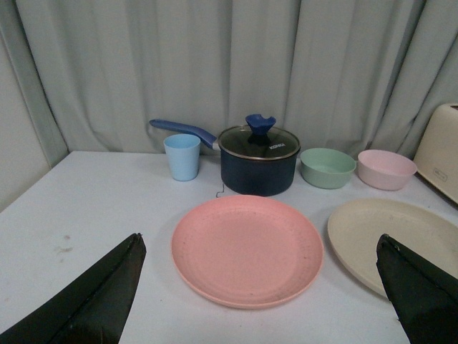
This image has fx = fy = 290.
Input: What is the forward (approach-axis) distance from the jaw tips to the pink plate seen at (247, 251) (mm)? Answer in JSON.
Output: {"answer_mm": 250}
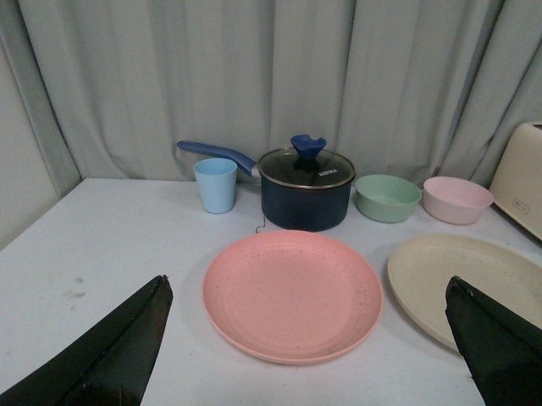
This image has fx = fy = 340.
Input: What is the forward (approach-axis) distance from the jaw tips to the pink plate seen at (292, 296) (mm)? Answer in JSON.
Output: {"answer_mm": 250}
